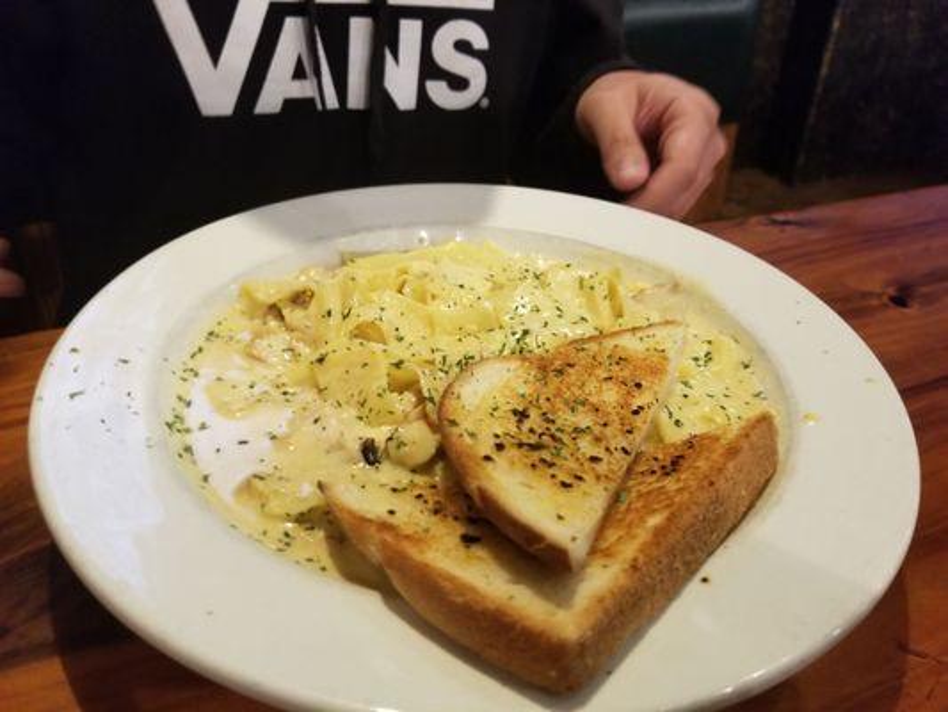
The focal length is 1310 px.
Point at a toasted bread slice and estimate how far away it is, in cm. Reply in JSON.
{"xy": [543, 595], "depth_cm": 38.0}
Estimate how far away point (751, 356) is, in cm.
49.9
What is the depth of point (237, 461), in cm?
45.3
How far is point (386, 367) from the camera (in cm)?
49.0
